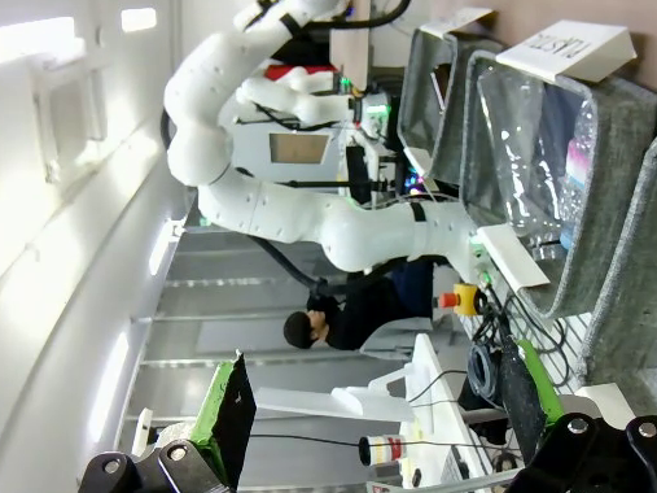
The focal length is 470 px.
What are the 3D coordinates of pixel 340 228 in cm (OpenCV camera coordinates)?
(2.1, -3.2, 86.8)

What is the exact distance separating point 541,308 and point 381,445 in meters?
0.724

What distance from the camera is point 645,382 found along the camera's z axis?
295 millimetres

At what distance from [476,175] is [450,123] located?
9.4cm

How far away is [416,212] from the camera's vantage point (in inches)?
35.20

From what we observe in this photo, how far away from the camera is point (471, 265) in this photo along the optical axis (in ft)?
2.943

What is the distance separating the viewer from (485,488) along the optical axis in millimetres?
650

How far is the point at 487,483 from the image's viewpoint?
63.7 centimetres

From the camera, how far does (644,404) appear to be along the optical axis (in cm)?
28.1

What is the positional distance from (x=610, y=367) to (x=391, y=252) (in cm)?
59.7

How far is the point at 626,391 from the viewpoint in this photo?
0.967ft

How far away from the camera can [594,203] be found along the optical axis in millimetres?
312

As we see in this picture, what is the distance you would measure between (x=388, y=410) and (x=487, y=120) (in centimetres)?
63.7

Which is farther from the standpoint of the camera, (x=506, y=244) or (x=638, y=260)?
(x=506, y=244)

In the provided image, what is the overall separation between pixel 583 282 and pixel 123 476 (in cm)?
36.1

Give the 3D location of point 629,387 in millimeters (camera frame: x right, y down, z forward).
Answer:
(228, 107, 298)

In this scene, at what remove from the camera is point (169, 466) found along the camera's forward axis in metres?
0.095

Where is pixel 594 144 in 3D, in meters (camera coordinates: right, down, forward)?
(0.189, -0.074, 0.296)

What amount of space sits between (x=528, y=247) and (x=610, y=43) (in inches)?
8.96
